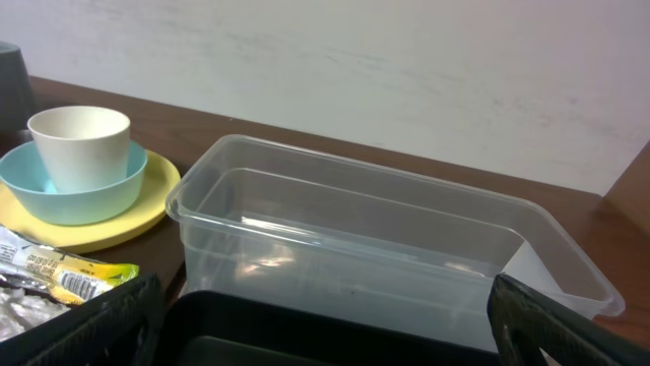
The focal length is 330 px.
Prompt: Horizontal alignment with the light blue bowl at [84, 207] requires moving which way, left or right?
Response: left

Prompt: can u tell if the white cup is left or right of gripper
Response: left

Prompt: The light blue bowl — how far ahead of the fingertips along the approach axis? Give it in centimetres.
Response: 18.3

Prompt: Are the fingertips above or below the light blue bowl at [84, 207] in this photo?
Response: below

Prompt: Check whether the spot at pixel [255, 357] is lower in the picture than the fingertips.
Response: yes

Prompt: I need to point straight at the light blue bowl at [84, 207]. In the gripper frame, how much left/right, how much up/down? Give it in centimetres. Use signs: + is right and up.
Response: (-21.4, -7.2)

